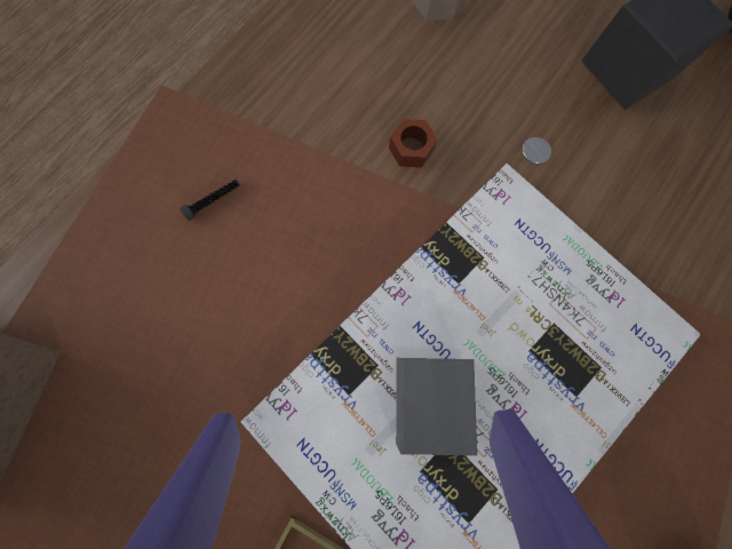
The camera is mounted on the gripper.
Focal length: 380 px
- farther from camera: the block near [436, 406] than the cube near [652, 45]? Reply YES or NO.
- NO
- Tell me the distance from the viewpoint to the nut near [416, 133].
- 9.8 in
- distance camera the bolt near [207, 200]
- 9.2 in
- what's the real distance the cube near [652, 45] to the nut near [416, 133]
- 5.6 in
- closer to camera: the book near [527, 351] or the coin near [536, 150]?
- The book
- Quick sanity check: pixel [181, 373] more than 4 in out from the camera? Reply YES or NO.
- YES
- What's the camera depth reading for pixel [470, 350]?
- 8.3 in
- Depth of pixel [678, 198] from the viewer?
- 9.8 in
